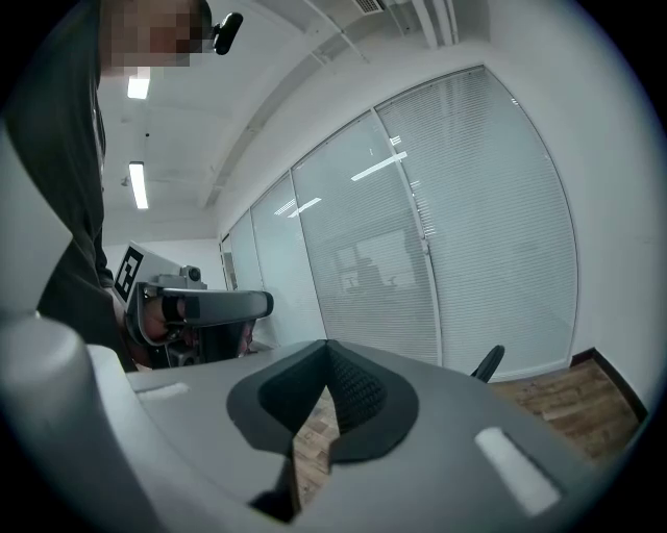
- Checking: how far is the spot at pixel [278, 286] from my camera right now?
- 233.5 cm
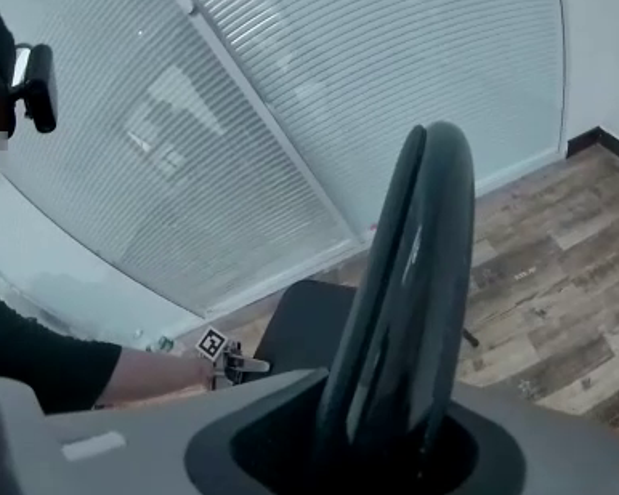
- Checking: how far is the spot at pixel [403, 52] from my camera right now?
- 58.6 cm
